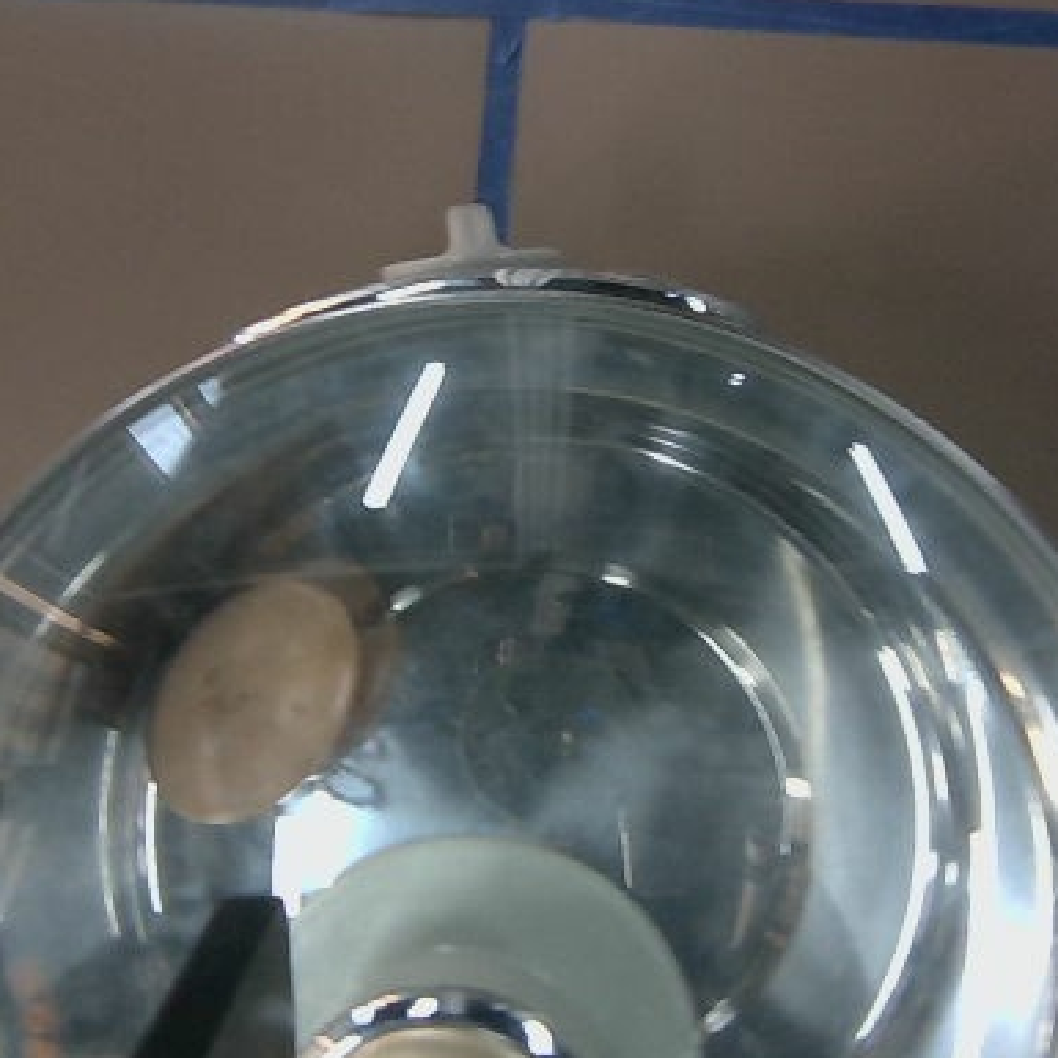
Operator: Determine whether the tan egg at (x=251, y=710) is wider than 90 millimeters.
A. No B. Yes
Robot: A. No
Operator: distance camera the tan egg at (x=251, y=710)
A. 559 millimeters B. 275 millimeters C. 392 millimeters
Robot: B. 275 millimeters
